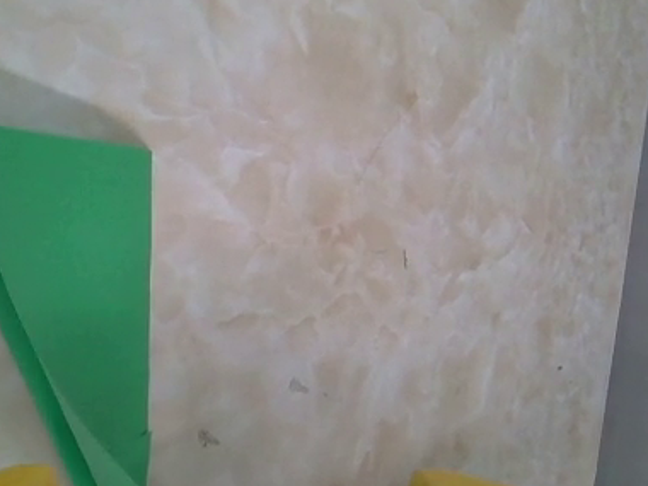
[request] What's the length of the vector from the surface at (120, 125) to the surface at (128, 5)?
[reply] 39 mm
[request] If I'm looking through this camera, how far away is the surface at (120, 125)?
[reply] 213 mm
[request] In terms of distance to the camera, which is greater: the surface at (367, 292) or the surface at (616, 89)?
[reply] the surface at (616, 89)
[request] what depth is the surface at (128, 5) at
[reply] 212 mm
[request] Depth-wise, how much farther is the surface at (393, 181) than the surface at (316, 111)?
[reply] 49 mm
[request] what depth is the surface at (365, 121) at
[reply] 316 mm
[request] Could you tell me how far apart the surface at (365, 121) and the surface at (316, 111) really are?
[reply] 35 mm
